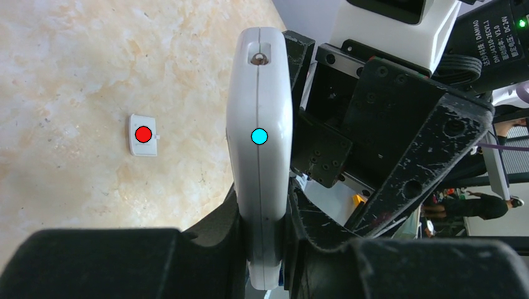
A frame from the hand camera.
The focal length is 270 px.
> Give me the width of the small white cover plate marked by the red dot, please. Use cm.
About 3.5 centimetres, judging by the image.
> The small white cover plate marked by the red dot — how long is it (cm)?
Estimated 5.0 centimetres.
